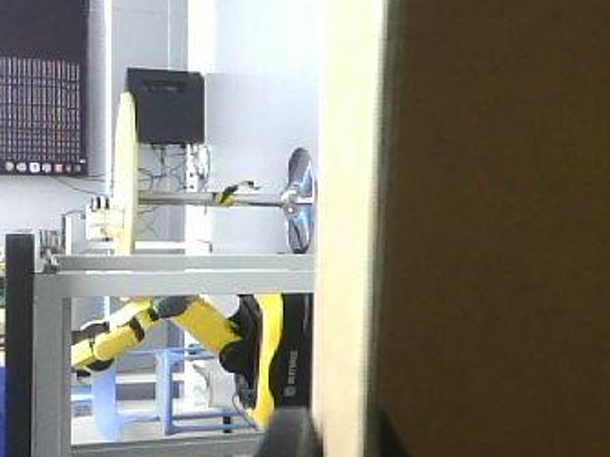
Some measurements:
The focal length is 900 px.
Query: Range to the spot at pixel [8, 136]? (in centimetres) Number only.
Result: 452.9
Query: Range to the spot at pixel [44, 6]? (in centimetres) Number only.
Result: 453.0
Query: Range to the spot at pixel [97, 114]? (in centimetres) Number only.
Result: 463.6
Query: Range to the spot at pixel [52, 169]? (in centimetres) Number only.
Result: 460.6
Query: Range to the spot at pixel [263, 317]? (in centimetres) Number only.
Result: 341.4
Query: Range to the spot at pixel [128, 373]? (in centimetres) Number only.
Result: 456.0
